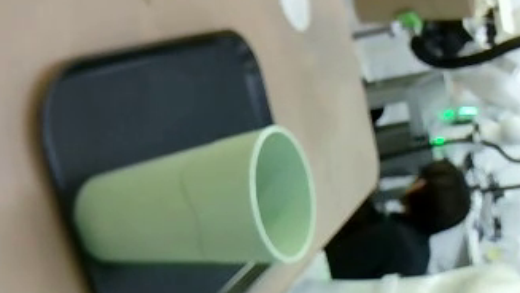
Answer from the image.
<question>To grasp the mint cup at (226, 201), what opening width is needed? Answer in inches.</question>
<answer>2.9</answer>
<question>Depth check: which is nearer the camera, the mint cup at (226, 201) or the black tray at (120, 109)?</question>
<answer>mint cup</answer>
